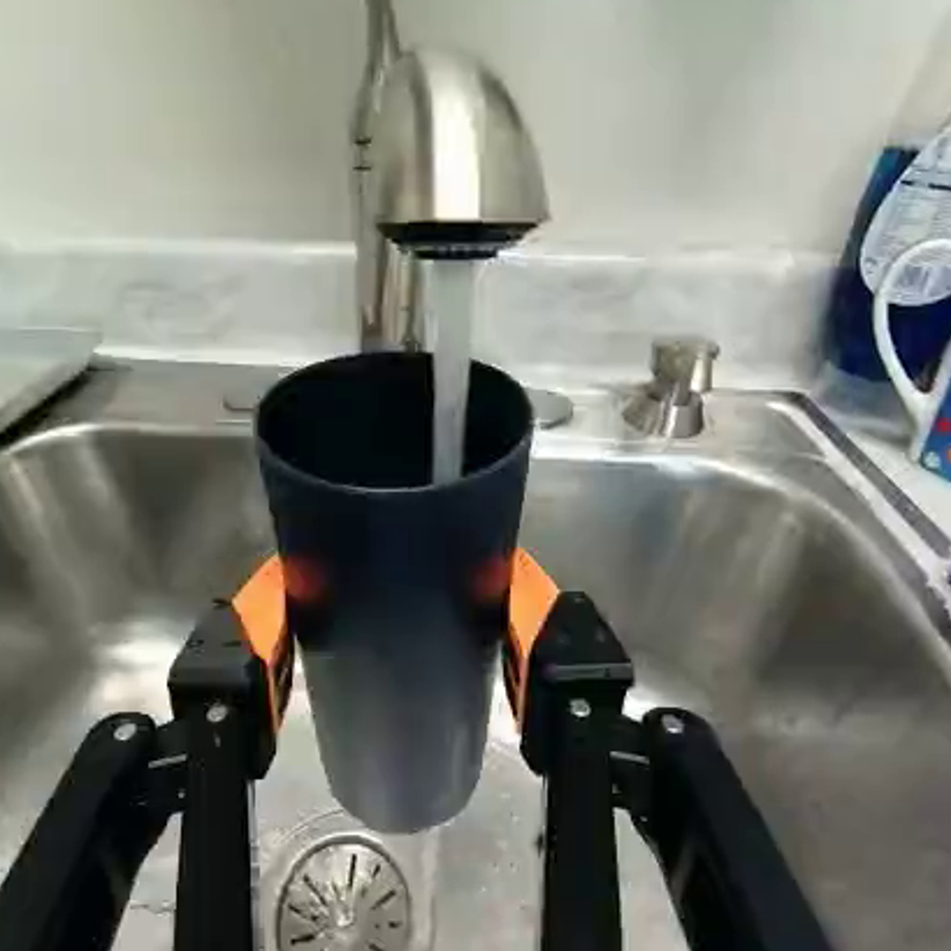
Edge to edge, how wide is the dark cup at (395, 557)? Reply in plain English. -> About 2 inches across.
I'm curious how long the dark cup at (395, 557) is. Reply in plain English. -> Probably 6 inches.
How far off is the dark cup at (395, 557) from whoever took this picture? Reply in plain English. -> That's 5 inches.
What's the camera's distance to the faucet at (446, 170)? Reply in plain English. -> It's roughly 6 inches from the lens.
